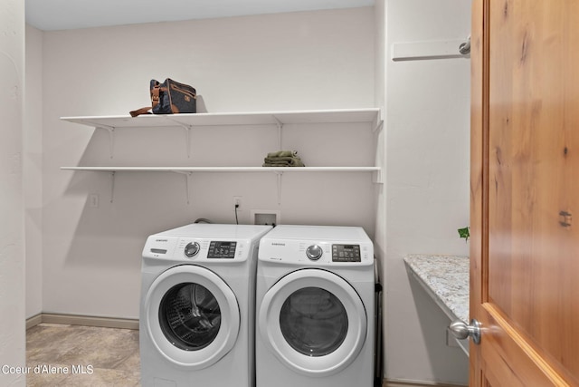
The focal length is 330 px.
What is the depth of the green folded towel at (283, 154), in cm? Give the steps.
Opposite edges: (267, 155), (297, 153)
Physical size ≈ 21.7 cm
Apparent size = √((297 - 267)² + (155 - 153)²) = 30 px
Depth = focal length · physical size / apparent size = 330 · 21.7 / 30 = 238.7 cm
